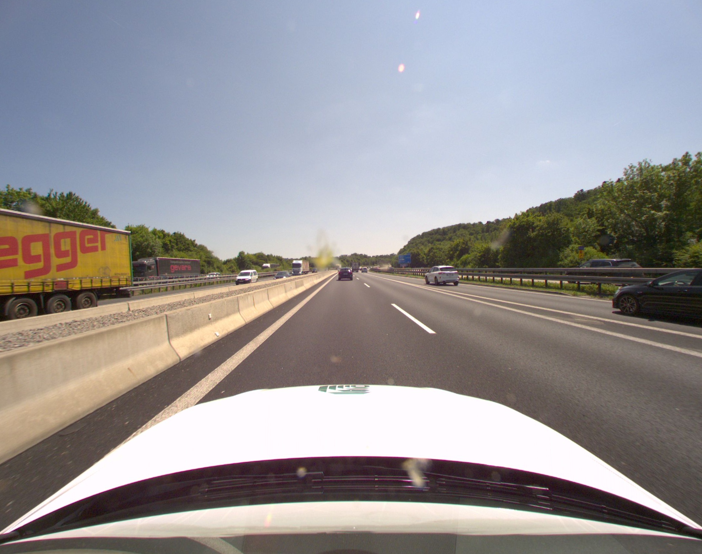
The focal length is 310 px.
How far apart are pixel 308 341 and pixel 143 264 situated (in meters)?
15.4

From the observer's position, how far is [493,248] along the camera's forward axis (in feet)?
220

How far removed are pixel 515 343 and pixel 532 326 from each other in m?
2.31

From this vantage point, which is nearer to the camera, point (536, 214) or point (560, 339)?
point (560, 339)

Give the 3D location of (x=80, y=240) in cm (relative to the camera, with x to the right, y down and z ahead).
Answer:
(-1177, -158, 1314)

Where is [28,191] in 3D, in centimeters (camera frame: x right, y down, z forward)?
(-4596, -1199, 4247)

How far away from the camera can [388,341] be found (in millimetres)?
6576

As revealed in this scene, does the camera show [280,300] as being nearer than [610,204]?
Yes

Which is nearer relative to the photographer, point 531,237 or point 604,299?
point 604,299

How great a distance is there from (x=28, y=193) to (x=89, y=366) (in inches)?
2340

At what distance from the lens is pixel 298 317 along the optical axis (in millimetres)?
9954

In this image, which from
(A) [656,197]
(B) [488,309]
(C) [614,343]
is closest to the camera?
(C) [614,343]

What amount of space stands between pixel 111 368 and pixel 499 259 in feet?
236

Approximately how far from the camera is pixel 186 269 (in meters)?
52.6

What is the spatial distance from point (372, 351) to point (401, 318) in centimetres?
373

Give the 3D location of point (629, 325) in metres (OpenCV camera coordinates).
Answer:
(6.85, 1.18, 8.07)

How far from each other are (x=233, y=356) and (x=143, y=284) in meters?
15.3

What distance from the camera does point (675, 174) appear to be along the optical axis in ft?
143

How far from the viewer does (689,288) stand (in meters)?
8.32

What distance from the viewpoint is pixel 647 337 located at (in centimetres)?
674

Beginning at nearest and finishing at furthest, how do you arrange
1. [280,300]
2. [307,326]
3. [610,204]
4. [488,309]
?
[307,326], [488,309], [280,300], [610,204]

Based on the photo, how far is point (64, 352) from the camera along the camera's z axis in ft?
10.7

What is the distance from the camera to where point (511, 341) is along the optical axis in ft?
21.2
